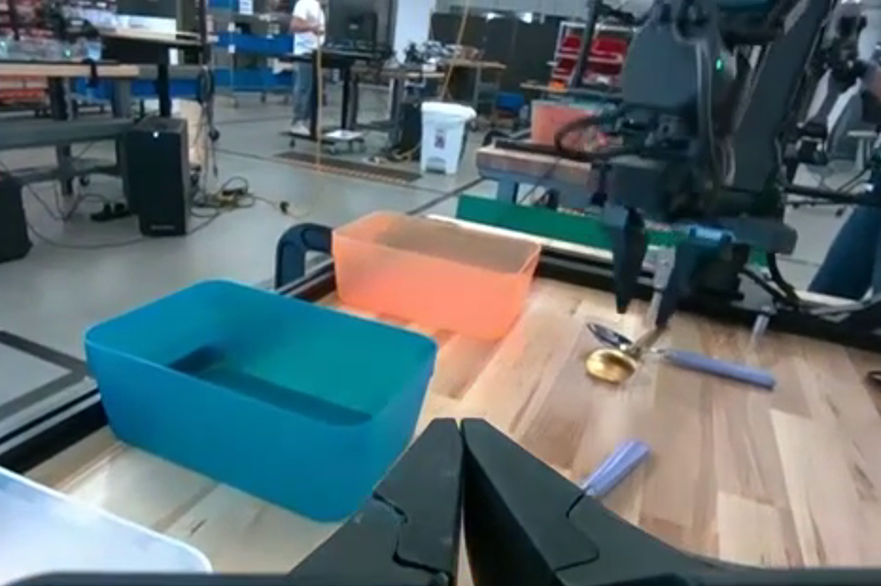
[request] vertical gripper-frame offset to the lavender handle at pixel 632,452? Tell me briefly.
[reply] A correction of 15.4 cm down.
[request] Robot self-check: advance 44 cm in gripper direction; still short of the lavender handle at pixel 632,452? Yes or no?
[reply] No
[request] left/right distance from the fingertips to the lavender handle at pixel 632,452
Tell me briefly.
[reply] Just about 14.0 cm right.
